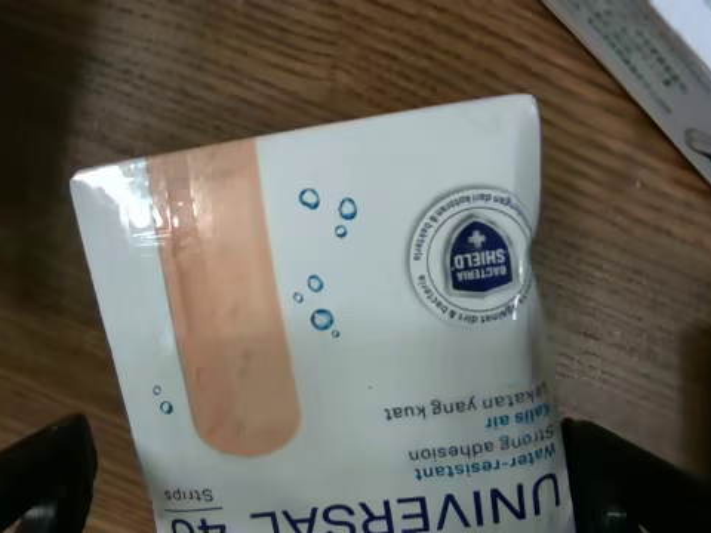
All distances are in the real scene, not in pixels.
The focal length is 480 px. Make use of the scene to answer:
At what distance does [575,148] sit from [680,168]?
0.026 metres

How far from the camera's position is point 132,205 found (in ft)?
0.256

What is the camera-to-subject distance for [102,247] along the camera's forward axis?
0.079 metres

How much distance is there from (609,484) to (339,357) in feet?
0.162

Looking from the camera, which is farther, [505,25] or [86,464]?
[505,25]

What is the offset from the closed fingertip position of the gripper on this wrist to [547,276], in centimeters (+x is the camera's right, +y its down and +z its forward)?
(5.2, -3.2, 2.7)

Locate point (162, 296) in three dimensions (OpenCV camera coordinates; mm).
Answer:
(-32, 5, 79)

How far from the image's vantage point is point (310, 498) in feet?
0.268

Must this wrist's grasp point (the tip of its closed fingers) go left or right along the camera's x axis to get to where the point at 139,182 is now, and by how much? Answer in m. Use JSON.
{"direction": "left", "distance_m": 0.032}

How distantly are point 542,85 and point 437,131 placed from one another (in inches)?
2.10

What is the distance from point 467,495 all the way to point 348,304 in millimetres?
37

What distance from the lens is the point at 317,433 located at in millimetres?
80

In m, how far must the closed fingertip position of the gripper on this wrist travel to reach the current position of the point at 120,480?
0.072

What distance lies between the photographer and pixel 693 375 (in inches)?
4.92

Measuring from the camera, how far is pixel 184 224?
7.8 centimetres

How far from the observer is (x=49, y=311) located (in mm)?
121

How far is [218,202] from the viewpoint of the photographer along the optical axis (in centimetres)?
7.8

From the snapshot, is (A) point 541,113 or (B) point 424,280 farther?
(A) point 541,113

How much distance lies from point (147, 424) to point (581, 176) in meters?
0.110

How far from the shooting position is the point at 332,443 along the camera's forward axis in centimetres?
8.1

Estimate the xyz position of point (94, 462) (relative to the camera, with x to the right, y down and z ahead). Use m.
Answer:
(-0.052, 0.039, 0.094)

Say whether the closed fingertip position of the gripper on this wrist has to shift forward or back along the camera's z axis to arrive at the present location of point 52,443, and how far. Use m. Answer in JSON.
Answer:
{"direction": "back", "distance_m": 0.017}

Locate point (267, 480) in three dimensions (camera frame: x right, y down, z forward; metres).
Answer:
(-0.015, 0.037, 0.082)

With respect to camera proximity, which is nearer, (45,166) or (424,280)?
(424,280)
